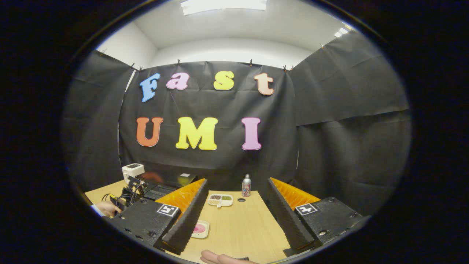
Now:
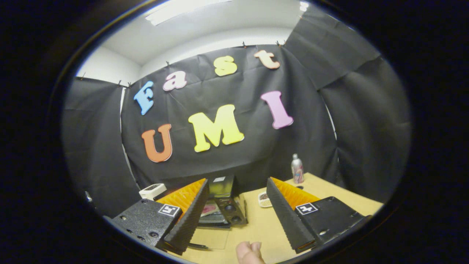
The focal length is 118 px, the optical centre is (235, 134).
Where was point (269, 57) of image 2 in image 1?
[267, 82]
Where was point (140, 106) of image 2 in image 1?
[143, 93]
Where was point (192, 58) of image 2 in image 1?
[200, 63]
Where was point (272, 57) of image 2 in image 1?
[269, 82]
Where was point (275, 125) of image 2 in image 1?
[244, 147]
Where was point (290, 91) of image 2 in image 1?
[270, 120]
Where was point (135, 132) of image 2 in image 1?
[132, 114]
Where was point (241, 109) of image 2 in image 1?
[222, 125]
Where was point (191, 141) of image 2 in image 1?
[174, 138]
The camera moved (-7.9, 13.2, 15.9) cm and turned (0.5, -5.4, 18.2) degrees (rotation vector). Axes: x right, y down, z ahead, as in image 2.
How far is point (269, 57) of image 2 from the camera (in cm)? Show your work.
Match in image 1: (267, 82)
Lens distortion: too large to triangulate
Depth: about 75.3 cm
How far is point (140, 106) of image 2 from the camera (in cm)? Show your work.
Match in image 1: (143, 93)
Lens distortion: too large to triangulate
Depth: about 70.7 cm
